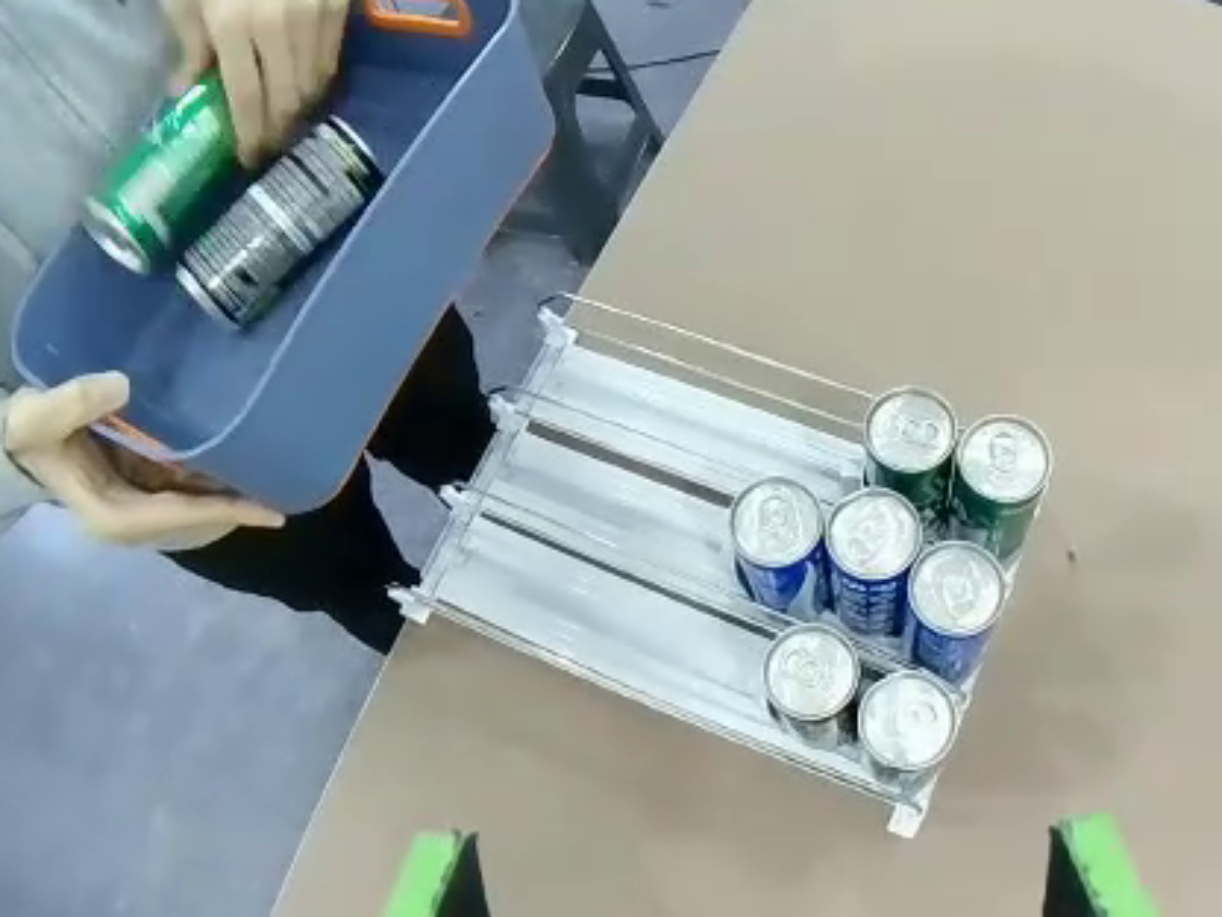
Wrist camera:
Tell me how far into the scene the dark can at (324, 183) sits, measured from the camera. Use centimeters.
48.3 cm or so.
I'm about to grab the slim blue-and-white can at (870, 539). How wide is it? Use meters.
Something like 0.043 m.
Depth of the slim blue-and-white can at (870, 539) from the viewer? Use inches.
Its depth is about 21.8 in.
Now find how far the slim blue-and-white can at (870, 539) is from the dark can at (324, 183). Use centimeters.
Roughly 33.8 cm.
